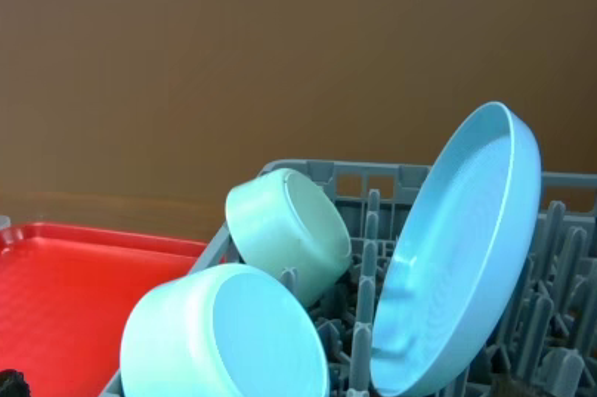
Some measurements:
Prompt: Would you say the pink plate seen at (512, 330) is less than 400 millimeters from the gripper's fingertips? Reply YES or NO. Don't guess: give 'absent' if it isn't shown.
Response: absent

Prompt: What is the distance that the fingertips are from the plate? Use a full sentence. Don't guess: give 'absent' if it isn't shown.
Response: The distance separating the plate from the fingertips is 267 millimeters.

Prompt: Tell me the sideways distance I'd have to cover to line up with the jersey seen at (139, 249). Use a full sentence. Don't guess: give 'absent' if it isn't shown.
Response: absent

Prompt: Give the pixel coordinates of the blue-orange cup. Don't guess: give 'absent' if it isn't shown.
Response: absent

